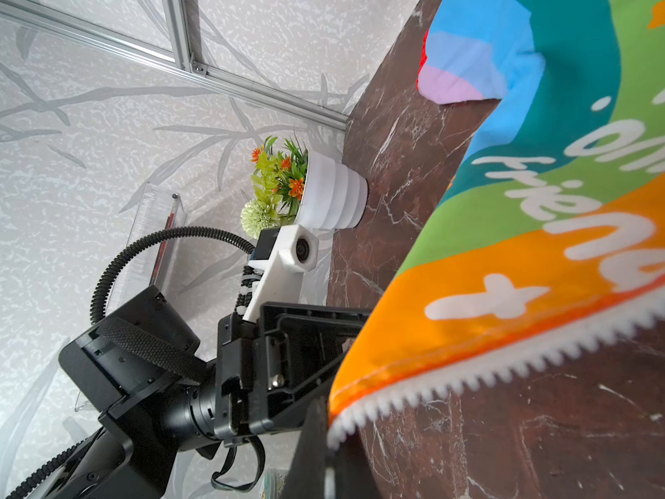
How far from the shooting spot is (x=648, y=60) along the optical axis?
5.70 inches

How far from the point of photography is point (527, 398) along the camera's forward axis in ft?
0.61

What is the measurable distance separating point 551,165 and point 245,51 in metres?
0.65

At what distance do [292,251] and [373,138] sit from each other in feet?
1.22

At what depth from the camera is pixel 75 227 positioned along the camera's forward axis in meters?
0.54

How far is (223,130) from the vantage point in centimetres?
66.7

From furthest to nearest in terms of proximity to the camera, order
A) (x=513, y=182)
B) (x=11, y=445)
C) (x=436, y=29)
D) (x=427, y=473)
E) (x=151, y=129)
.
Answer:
(x=151, y=129) → (x=11, y=445) → (x=436, y=29) → (x=427, y=473) → (x=513, y=182)

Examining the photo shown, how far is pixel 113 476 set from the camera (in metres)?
0.17

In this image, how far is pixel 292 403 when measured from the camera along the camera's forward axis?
0.471 ft

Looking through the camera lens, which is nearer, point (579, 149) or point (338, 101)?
point (579, 149)

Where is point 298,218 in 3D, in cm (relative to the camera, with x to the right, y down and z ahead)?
(-5.8, -4.7, 46.8)

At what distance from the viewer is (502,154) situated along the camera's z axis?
16.9cm

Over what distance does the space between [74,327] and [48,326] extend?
0.131ft

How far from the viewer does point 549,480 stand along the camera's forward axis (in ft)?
0.54

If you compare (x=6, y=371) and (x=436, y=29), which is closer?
(x=436, y=29)

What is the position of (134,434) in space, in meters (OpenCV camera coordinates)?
(-0.133, 0.116, 0.184)

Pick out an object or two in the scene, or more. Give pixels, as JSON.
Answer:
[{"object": "zipper", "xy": [543, 358]}]

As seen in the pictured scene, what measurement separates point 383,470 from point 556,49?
0.39 metres
